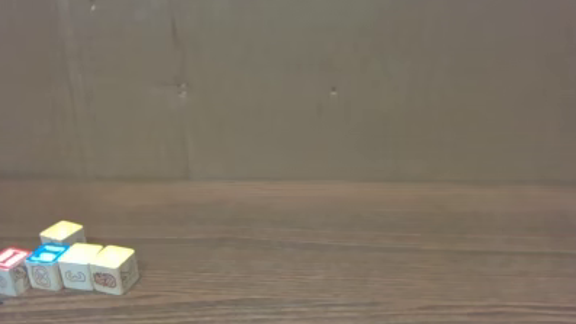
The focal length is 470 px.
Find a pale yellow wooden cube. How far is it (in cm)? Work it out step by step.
Pixel: (115, 270)
Edge pixels: (114, 246), (114, 294)
Apparent size = 294 - 246 = 48 px
True size ≈ 4.3 cm
Depth = focal length × true size / apparent size = 470 × 4.3 / 48 = 42.1 cm
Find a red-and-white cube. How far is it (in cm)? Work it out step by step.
Pixel: (6, 270)
Edge pixels: (5, 293), (7, 247)
Apparent size = √((7 - 5)² + (293 - 247)²) = 46 px
True size ≈ 4.2 cm
Depth = focal length × true size / apparent size = 470 × 4.2 / 46 = 42.9 cm
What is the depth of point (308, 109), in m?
0.596
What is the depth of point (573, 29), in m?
0.533
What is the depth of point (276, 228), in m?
0.520
